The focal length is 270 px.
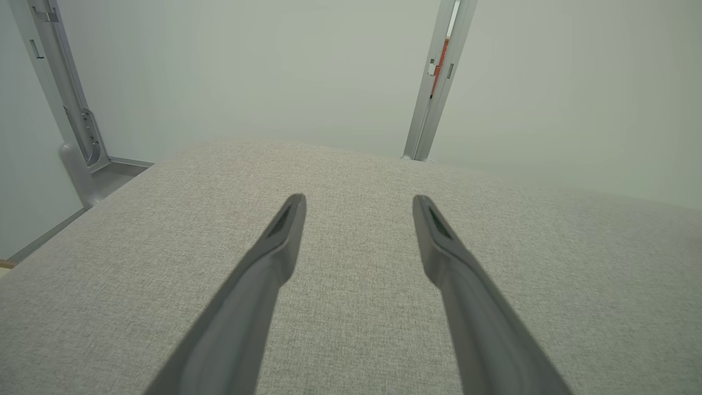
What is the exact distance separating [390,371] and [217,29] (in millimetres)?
784

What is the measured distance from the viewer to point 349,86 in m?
0.691

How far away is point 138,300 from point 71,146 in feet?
2.132

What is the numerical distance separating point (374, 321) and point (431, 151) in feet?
2.095

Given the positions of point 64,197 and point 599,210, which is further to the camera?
point 64,197

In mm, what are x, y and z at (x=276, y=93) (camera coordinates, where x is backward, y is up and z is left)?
(-718, 257, 202)

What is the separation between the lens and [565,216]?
35.3cm

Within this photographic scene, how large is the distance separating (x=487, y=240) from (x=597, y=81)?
647 mm

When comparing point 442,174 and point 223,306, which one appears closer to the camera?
point 223,306

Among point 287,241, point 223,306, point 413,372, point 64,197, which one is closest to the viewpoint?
point 223,306

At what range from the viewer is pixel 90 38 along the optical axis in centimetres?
67.6

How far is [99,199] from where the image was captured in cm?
65.7

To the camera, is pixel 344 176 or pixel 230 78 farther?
pixel 230 78

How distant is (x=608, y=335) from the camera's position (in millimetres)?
211

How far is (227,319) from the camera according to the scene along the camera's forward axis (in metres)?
0.060

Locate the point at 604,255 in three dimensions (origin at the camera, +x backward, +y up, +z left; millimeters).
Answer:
(-292, -77, -290)

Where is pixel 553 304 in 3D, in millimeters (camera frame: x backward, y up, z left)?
(-230, -104, -181)

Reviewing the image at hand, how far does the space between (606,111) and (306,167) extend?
0.790 meters

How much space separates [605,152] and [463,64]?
48.4 centimetres

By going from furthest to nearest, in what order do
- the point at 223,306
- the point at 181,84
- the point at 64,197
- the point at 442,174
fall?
the point at 181,84
the point at 64,197
the point at 442,174
the point at 223,306

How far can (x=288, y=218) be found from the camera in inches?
3.55

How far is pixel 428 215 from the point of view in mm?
91

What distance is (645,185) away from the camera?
748mm
